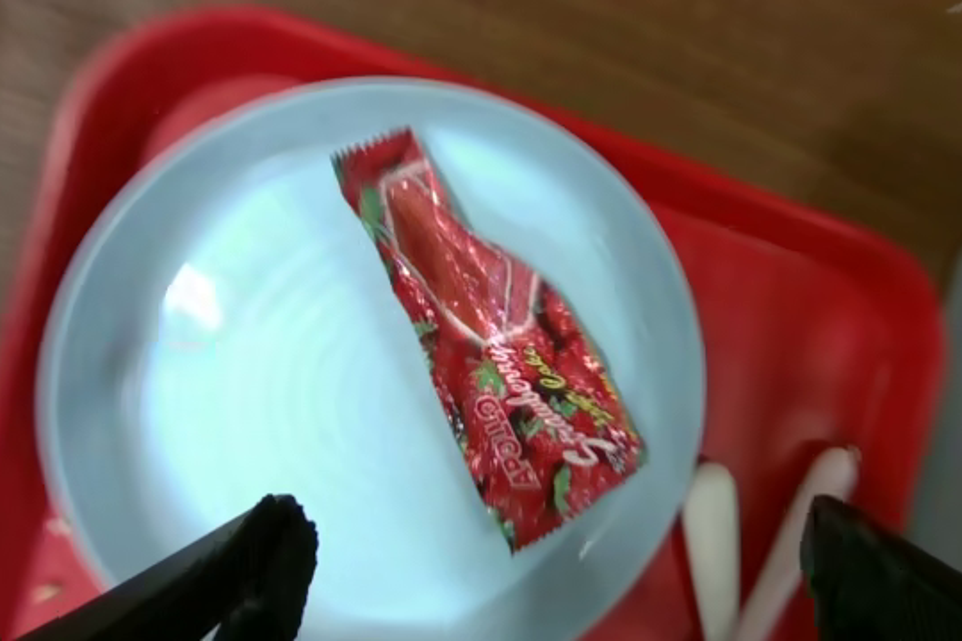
Hooking the light blue plate located at (309, 392) and towing it rightward across the picture would take it which way, away from the centre or toward the centre?
a) away from the centre
b) toward the centre
b
Facing the same way as the lens, would the light blue plate located at (309, 392) be off to your right or left?
a) right
b) left
b
